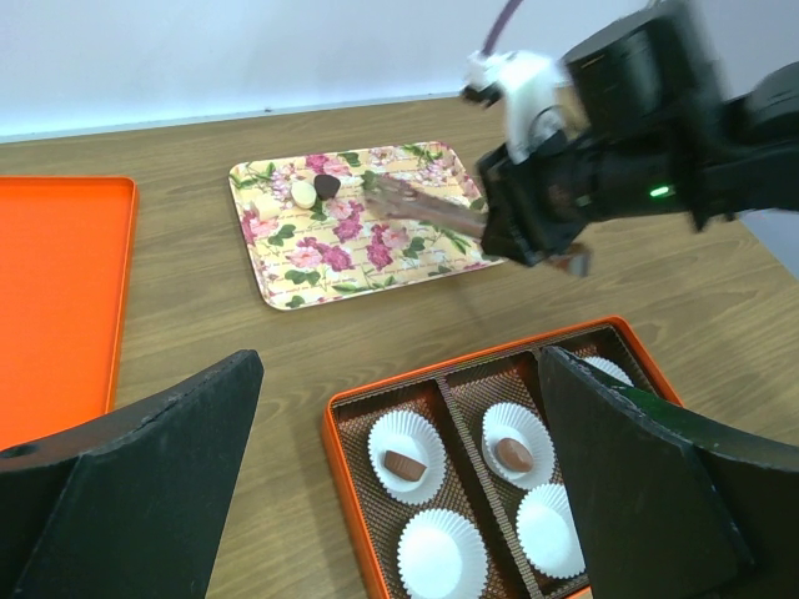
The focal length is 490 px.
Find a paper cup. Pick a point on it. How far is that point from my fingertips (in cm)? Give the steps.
Where the fingertips would meet: at (397, 361), depth ≈ 14.9 cm
Paper cup: at (442, 558), depth ≈ 37.5 cm
Forward = object depth - fingertip depth = 37.5 - 14.9 = 22.6 cm
Right of the fingertips ≈ 3.2 cm
Down from the fingertips ≈ 17.9 cm
Straight-line distance = sqrt(forward^2 + right^2 + down^2) = sqrt(22.6^2 + 3.2^2 + 17.9^2) = 29.0 cm
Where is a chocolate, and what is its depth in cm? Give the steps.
Position in the image: (397, 464)
Opposite edges: (385, 457), (421, 476)
Span in pixels = sqrt((421 - 385)^2 + (476 - 457)^2) = 41 px
Physical span ≈ 3.5 cm
Distance = focal length * physical span / span in pixels = 490 * 3.5 / 41 = 41.8 cm
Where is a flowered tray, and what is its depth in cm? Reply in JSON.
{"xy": [331, 252], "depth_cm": 53.8}
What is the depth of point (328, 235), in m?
0.55
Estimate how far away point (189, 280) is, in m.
0.49
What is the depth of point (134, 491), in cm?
8.1
